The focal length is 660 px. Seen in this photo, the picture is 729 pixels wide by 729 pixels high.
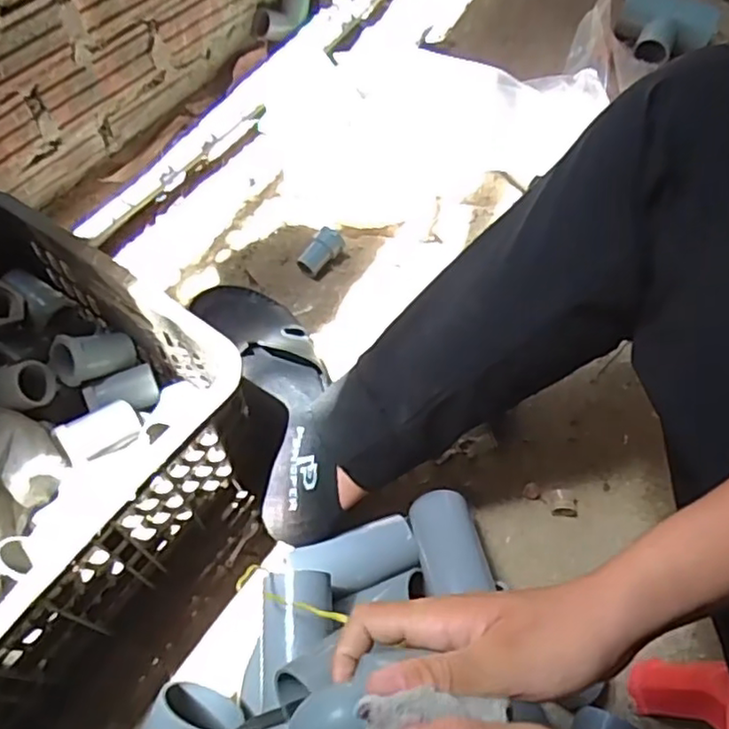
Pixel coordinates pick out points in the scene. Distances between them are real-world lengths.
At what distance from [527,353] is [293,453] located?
22.3 centimetres

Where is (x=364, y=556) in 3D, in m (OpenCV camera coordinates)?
(0.001, 0.176, 0.595)

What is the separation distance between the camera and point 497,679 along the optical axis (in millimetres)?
292

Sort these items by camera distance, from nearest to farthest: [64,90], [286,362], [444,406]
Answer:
1. [444,406]
2. [286,362]
3. [64,90]

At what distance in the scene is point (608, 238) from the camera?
0.443 metres

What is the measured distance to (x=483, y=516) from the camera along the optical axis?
0.668 m

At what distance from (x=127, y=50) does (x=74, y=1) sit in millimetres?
95

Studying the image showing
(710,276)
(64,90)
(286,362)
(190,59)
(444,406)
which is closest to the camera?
(710,276)

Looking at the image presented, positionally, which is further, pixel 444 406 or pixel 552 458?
pixel 552 458

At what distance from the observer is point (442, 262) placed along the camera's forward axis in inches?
33.20

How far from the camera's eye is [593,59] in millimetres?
964

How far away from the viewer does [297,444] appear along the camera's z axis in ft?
1.900

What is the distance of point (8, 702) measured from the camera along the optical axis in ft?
1.574

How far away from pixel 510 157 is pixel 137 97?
0.527m

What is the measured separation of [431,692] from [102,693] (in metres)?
0.419

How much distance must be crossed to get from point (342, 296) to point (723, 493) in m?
0.541

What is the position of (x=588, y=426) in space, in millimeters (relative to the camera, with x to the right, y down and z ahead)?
(249, 69, 727)

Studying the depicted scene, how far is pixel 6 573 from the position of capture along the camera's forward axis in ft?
1.442

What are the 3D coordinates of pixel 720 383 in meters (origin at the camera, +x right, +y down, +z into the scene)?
(0.250, 0.014, 0.460)

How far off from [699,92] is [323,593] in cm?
43.7

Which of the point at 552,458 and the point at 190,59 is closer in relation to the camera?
the point at 552,458

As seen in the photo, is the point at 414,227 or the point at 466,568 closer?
the point at 466,568

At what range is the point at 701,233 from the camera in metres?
0.431
